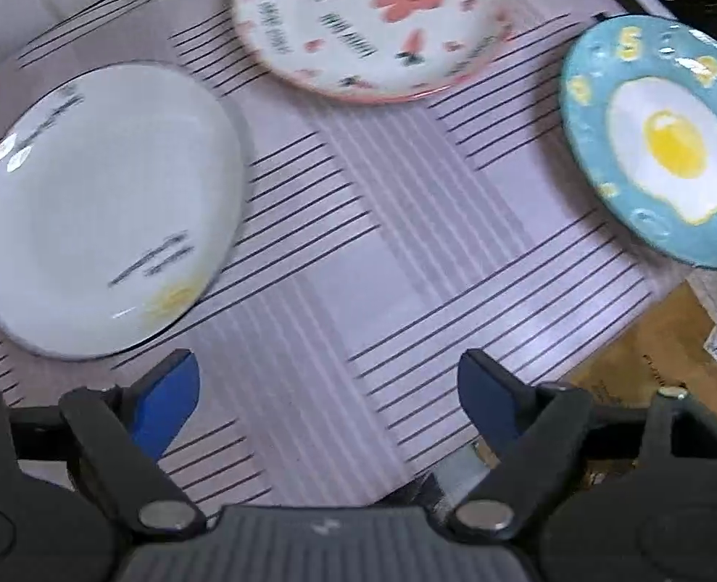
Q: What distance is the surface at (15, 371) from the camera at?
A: About 31.0 cm
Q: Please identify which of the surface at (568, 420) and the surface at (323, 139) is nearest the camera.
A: The surface at (568, 420)
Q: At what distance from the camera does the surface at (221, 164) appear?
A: About 30.5 cm
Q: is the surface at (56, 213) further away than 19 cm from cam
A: Yes
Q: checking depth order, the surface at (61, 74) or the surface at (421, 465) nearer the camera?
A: The surface at (421, 465)
